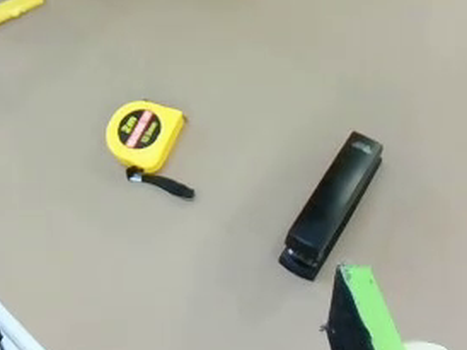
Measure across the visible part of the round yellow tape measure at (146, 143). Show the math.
True size ≈ 7.4 cm
Endpoints: (142, 100), (151, 183)
Size in the image = sqrt((151 - 142)^2 + (183 - 100)^2) = 83 px
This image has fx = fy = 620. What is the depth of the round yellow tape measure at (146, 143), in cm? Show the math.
Depth = focal length * true size / size in the image = 620 * 7.4 / 83 = 55.3 cm
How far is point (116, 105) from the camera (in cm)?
57.3
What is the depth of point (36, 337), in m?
0.47
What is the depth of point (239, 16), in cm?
59.7
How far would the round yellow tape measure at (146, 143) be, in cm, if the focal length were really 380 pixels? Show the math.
Depth = focal length * true size / size in the image = 380 * 7.4 / 83 = 33.9 cm
